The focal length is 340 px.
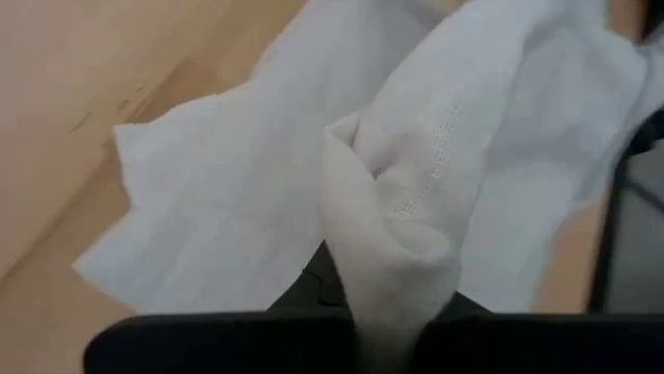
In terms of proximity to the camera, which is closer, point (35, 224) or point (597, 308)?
point (35, 224)

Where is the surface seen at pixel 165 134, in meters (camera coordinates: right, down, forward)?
(-0.093, -0.031, 0.184)

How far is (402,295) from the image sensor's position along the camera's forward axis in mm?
67

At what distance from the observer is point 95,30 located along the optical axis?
0.188 metres

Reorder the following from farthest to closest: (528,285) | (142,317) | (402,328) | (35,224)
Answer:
(528,285), (35,224), (402,328), (142,317)

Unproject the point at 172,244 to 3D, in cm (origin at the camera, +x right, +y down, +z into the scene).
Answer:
(-8.3, 2.8, 17.0)

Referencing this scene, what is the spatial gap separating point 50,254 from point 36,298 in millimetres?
20

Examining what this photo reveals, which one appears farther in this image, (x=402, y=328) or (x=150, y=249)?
(x=150, y=249)

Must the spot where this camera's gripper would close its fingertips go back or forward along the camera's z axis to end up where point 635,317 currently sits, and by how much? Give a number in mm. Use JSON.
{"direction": "back", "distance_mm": 73}

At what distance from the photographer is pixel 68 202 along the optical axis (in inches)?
6.56

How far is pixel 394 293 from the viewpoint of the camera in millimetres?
69

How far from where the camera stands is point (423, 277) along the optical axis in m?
0.071

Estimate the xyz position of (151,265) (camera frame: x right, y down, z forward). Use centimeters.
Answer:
(-9.1, 3.7, 16.7)

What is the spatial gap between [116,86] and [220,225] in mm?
98

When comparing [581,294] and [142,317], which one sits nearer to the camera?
[142,317]

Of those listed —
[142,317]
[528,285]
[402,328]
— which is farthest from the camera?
[528,285]

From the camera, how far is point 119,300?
0.535 feet

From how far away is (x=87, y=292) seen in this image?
0.527 feet

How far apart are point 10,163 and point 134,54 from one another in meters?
0.083

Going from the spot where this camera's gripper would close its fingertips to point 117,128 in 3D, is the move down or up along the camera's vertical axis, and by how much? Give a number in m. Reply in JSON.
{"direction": "up", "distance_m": 0.053}

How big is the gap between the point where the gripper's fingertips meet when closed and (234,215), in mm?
93

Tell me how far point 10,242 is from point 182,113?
100mm

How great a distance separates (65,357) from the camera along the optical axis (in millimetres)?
153

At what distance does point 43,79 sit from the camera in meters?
0.175

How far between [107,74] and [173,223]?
0.306 feet

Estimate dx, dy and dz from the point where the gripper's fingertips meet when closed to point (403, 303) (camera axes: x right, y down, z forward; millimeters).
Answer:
(3, 3, -45)

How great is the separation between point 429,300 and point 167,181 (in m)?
0.159
